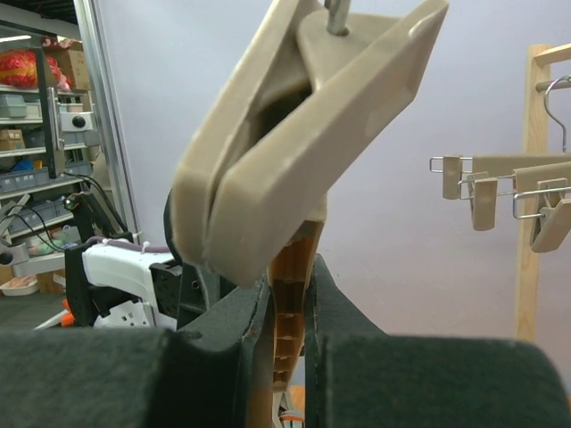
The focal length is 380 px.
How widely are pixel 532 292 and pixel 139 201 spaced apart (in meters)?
0.73

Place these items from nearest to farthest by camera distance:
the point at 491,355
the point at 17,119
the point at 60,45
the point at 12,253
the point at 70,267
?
the point at 491,355, the point at 70,267, the point at 12,253, the point at 17,119, the point at 60,45

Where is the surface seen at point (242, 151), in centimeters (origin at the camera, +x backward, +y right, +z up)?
(-7.1, -0.8, 1.2)

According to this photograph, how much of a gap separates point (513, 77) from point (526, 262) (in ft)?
1.06

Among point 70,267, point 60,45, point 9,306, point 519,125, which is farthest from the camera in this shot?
point 60,45

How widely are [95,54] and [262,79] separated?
0.82 metres

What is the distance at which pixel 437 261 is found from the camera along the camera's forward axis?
70.7 centimetres

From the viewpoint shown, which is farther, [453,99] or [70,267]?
[453,99]

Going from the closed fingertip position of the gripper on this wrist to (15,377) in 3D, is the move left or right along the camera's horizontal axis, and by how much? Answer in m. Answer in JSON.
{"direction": "left", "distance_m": 0.026}

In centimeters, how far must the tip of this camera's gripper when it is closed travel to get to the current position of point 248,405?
9.0

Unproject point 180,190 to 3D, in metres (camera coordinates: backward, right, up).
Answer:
(-0.069, -0.018, 0.004)

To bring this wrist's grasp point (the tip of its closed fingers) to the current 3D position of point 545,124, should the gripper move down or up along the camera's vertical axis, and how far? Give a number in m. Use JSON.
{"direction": "up", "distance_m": 0.125}

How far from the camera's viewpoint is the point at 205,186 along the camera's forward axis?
0.07 m

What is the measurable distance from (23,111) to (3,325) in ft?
7.38

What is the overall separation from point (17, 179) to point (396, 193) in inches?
173.46

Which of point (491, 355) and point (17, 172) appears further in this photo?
point (17, 172)

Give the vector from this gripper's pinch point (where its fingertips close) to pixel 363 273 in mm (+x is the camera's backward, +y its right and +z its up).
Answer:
(-599, 151, -98)

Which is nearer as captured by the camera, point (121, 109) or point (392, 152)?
point (392, 152)

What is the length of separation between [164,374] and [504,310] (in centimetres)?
80.8

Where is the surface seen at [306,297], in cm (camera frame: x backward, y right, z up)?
(-9.7, 0.5, -2.1)

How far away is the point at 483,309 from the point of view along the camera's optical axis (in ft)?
2.32

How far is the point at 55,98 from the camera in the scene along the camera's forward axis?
2.279 feet

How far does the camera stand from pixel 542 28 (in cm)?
57.5

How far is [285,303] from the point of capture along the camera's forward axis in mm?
108

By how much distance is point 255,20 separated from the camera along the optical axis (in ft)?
2.23

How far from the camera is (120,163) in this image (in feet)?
2.65

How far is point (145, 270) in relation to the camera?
1.507 feet
